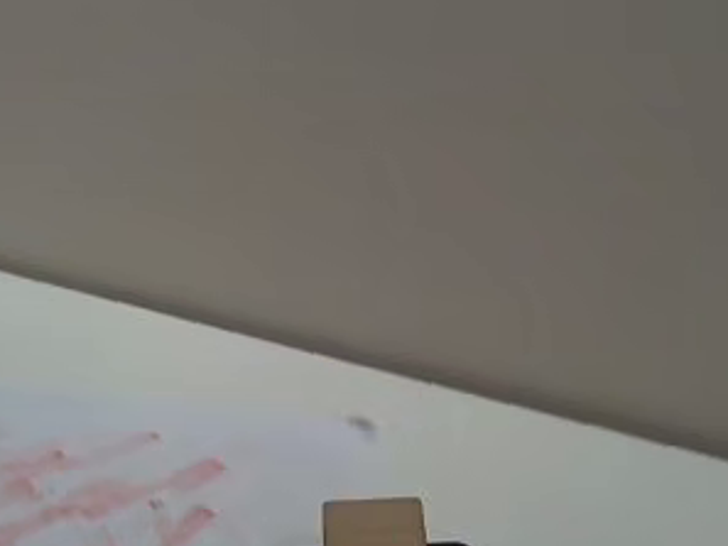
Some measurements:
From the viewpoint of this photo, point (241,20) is 40.3cm away.
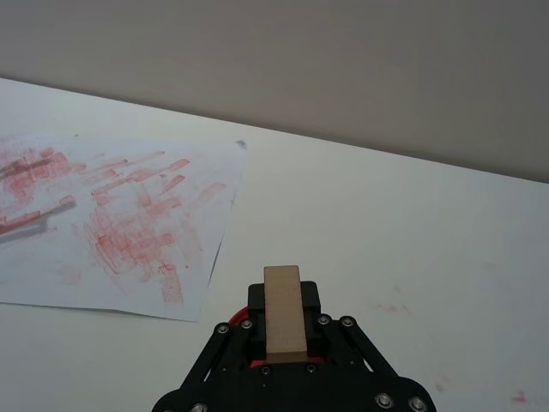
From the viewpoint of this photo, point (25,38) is 45.0cm away.
